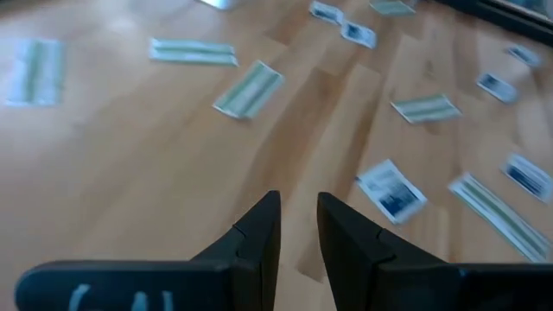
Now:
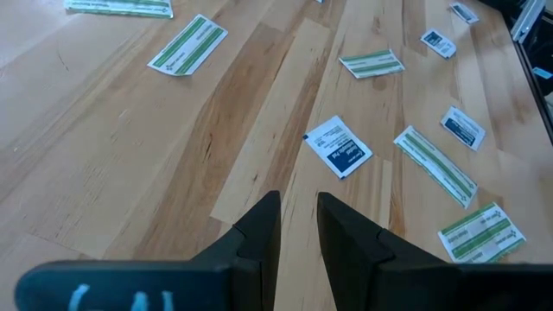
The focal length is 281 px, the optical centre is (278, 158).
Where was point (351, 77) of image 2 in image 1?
[403, 121]
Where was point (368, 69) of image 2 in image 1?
[421, 114]
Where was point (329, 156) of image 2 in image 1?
[381, 200]
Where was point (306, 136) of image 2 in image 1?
[357, 178]
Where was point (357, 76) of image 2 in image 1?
[410, 121]
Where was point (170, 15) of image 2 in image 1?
[234, 63]
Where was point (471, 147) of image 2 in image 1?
[539, 198]
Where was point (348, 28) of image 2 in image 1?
[399, 72]
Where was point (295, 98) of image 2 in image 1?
[347, 141]
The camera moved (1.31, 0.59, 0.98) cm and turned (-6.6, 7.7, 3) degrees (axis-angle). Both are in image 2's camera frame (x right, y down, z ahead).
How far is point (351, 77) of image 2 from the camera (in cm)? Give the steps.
In image 1: (403, 121)
Lens distortion: small
Without the rotation = (403, 121) rotated by (6.6, -7.7, -3) degrees = (359, 85)
Parallax in x = 359 - 351 = 8 px, too small to triangulate
Depth ≈ 31.0 cm
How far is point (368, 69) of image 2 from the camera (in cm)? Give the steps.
In image 1: (421, 114)
Lens distortion: small
Without the rotation = (421, 114) rotated by (6.6, -7.7, -3) degrees = (376, 77)
Parallax in x = 376 - 368 = 8 px, too small to triangulate
Depth ≈ 32.7 cm
